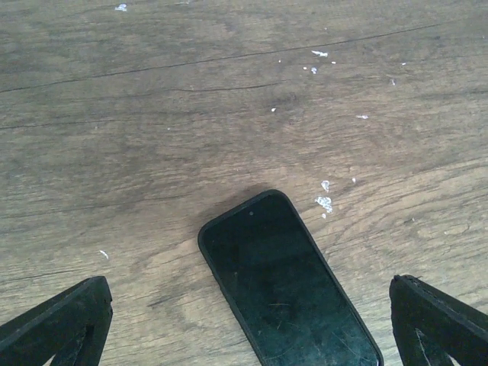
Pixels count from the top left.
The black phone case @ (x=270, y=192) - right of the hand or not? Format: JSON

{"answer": true}

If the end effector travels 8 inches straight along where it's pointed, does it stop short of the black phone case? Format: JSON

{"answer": false}

